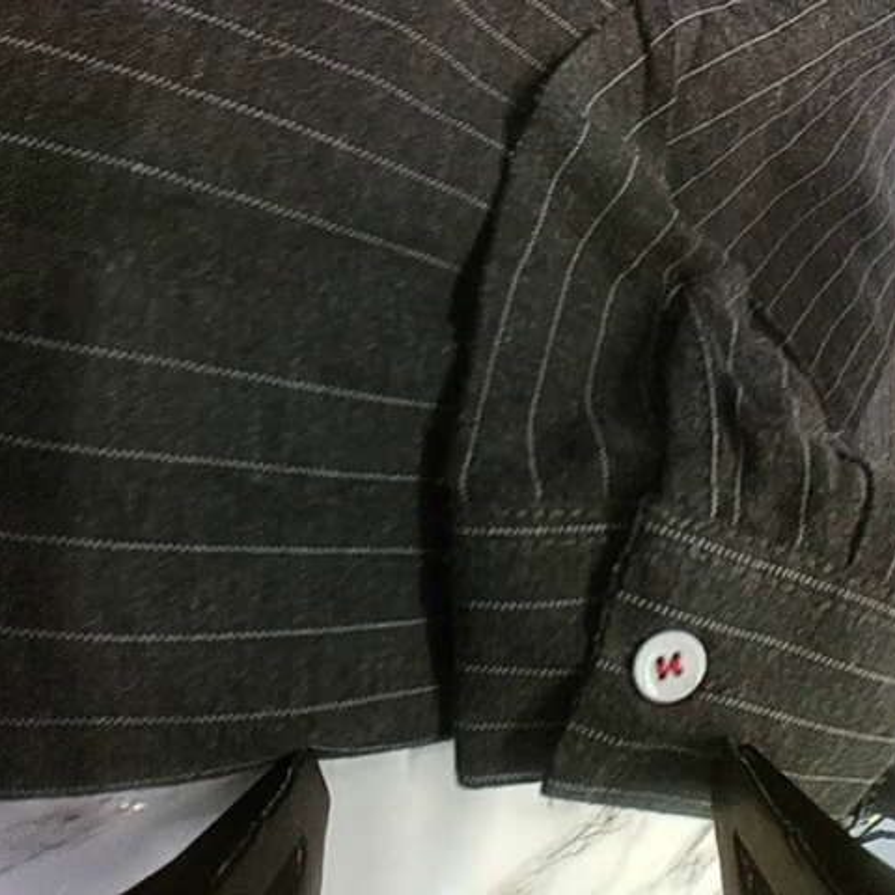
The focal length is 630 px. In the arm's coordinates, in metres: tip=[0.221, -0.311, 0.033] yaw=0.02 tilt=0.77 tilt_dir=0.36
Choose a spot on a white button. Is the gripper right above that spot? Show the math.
White button: at (666, 668)
Where the gripper would land: (475, 757)
Error right in the picture ≈ 0.024 m
Error up in the picture ≈ 0.017 m
Picture right, in the arm's axes = (cos(yaw), sin(yaw)) = (cos(0.02), sin(0.02)) = (1.000, 0.020)
Picture up, in the arm's axes = (-sin(yaw), cos(yaw)) = (-0.020, 1.000)
Move = error right × picture right + error up × picture up = 0.024 × (1.000, 0.020) + 0.017 × (-0.020, 1.000) = (0.024, 0.017) m
New position = tip + move = (0.221, -0.311) + (0.024, 0.017) = (0.245, -0.294) m
Distance to move = √(0.024² + 0.017²) = 0.029 m
Lined up (within 0.02 m)? 0.029 ≥ 0.02, so no
